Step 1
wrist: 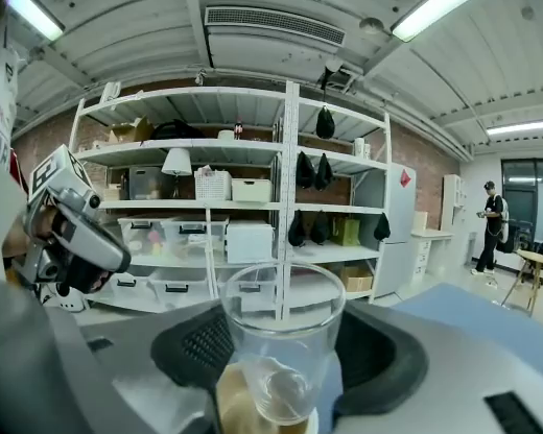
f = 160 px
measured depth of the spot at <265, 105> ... 1.14m
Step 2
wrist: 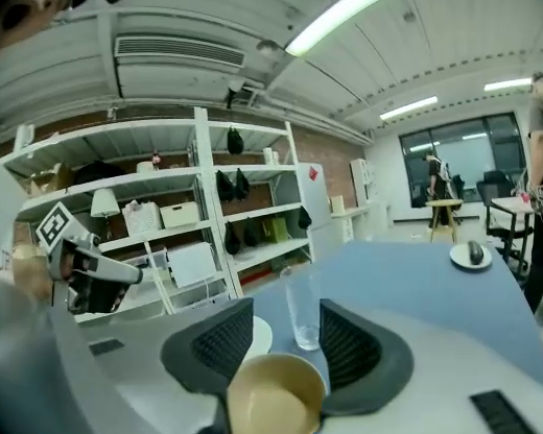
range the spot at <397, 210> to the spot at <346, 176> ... 1.93m
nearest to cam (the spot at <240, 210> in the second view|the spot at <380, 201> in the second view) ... the spot at <240, 210> in the second view
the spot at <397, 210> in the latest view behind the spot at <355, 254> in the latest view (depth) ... 3.01m
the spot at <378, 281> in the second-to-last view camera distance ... 1.32m
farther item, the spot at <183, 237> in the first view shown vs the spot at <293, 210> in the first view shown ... the spot at <293, 210> in the first view shown
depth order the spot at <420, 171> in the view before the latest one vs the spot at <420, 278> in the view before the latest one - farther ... the spot at <420, 171> in the view before the latest one
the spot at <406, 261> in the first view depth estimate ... 1.42m
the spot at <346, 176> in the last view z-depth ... 3.38m
